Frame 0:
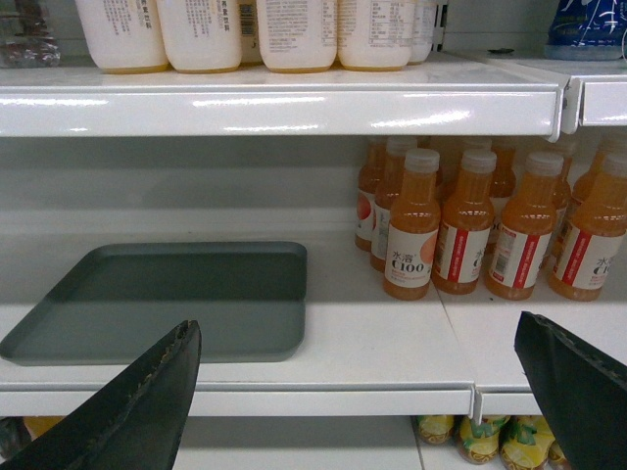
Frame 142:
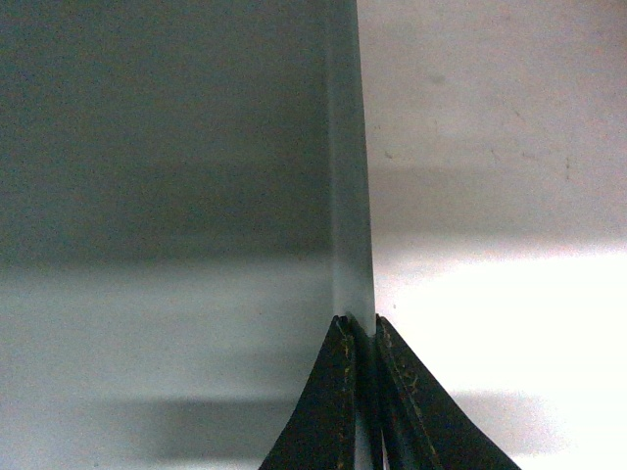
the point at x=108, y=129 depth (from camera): 123 mm
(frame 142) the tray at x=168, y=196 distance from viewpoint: 115 mm
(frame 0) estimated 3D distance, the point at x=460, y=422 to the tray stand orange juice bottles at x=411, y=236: 363 mm
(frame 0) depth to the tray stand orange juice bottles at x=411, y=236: 495 mm
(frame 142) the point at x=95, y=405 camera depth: 101 mm
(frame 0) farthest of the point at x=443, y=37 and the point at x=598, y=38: the point at x=443, y=37
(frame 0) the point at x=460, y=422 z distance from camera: 648 mm
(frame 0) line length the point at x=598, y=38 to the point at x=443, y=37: 234 mm
